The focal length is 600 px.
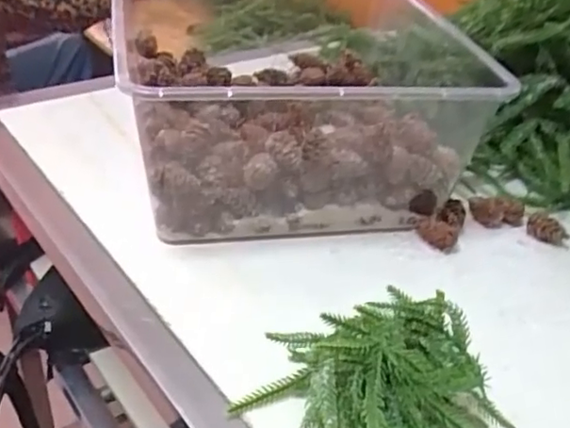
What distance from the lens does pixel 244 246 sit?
498mm

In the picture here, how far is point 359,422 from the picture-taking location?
339mm

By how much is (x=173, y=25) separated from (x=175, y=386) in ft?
4.335

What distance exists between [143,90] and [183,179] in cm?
9.0

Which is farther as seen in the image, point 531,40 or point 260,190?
point 531,40

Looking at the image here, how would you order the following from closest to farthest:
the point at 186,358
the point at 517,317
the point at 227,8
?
the point at 186,358, the point at 517,317, the point at 227,8

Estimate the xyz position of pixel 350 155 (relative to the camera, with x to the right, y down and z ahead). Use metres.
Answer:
(0.052, -0.046, 0.474)

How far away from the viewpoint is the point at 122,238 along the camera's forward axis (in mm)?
493

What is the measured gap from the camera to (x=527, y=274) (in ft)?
1.645

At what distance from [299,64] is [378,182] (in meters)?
0.245

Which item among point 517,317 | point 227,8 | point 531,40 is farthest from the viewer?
point 227,8

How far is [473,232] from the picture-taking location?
54.0 cm

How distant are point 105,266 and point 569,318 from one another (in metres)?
0.361

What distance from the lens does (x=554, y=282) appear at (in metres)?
0.499

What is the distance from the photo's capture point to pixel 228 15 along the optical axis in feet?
4.602

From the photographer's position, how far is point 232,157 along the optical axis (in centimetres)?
51.3

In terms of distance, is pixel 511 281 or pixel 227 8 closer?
pixel 511 281

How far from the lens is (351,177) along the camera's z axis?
1.591 ft

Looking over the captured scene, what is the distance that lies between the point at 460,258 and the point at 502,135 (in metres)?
0.182

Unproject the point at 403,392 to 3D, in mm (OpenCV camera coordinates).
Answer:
(67, 101, 341)

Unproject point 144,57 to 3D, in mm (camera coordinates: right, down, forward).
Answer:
(-141, -157, 604)

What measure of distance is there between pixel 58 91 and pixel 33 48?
96.1cm

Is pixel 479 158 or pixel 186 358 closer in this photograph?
pixel 186 358
